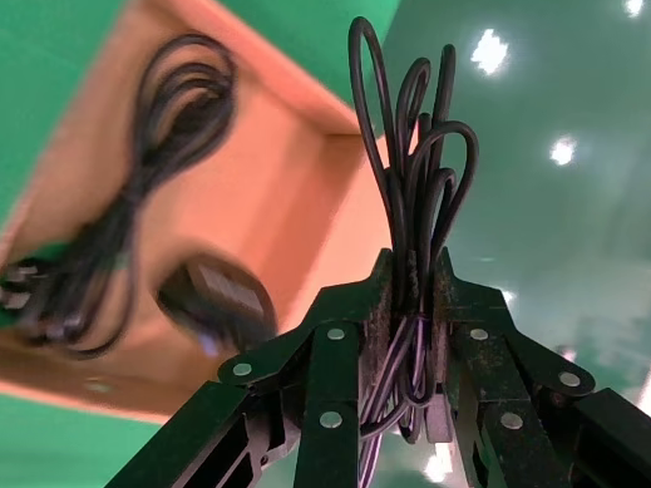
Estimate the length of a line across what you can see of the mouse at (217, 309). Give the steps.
Actual size ≈ 6.2 cm
Edges: (197, 334), (249, 273)
Apparent size = √((249 − 197)² + (334 − 273)²) = 80 px
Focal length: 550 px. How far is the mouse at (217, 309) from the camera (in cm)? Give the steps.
Depth = focal length × actual size / apparent size = 550 × 6.2 / 80 = 42.6 cm
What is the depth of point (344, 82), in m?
0.446
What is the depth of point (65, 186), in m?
0.327
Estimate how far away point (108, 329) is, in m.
0.363
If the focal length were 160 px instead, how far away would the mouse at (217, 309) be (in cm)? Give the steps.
Depth = focal length × actual size / apparent size = 160 × 6.2 / 80 = 12.4 cm
